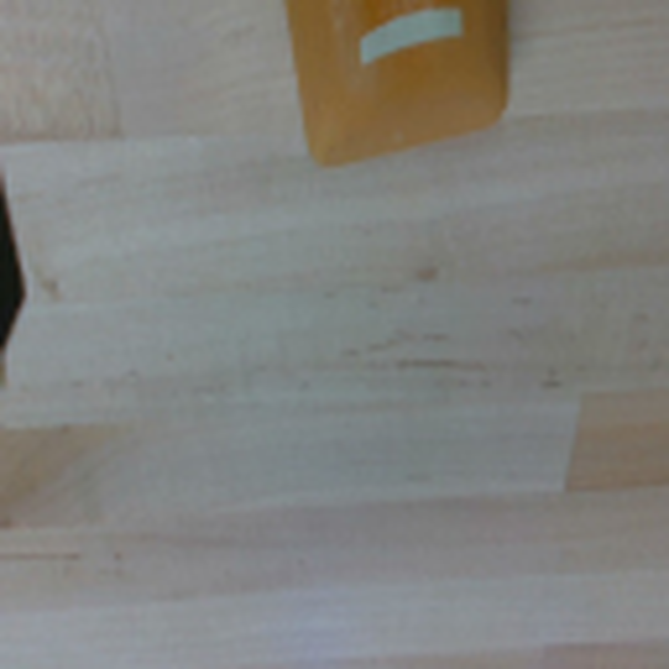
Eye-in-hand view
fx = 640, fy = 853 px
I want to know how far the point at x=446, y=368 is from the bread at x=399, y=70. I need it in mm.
Approximately 86 millimetres.
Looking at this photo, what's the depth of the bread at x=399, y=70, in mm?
I'd say 133 millimetres.
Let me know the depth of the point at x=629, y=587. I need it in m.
0.253 metres or so.
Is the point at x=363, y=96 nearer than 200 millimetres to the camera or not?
Yes.
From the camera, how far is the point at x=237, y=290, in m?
Estimated at 0.186 metres.
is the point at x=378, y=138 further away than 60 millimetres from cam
Yes.
